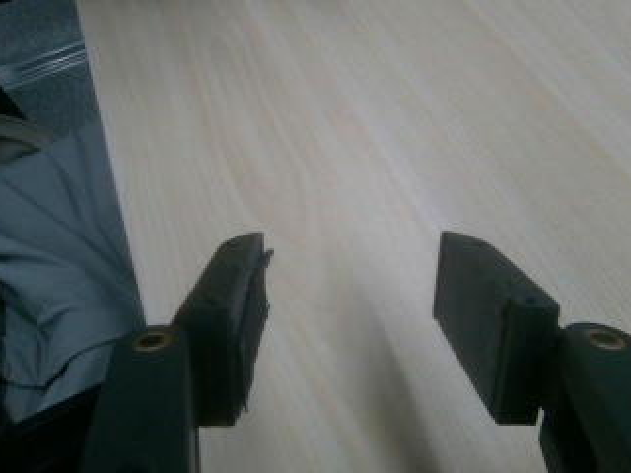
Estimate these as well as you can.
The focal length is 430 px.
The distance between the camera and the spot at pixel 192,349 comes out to 3 inches.
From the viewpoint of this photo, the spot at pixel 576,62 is 8 inches away.
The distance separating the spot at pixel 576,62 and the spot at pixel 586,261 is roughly 4 inches.
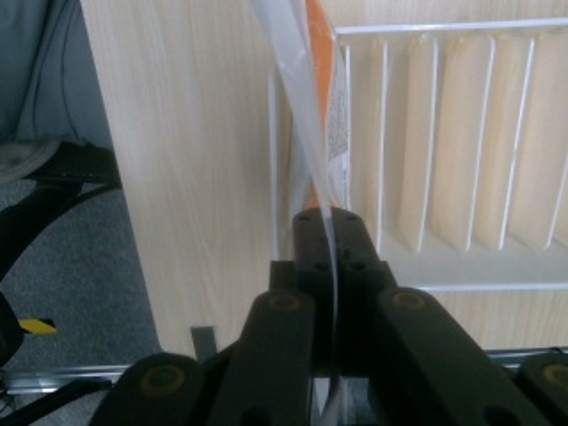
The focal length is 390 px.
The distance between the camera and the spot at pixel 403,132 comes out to 11 inches.
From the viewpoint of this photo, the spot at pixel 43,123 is 14 inches away.
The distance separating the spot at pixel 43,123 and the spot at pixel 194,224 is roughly 7 inches.
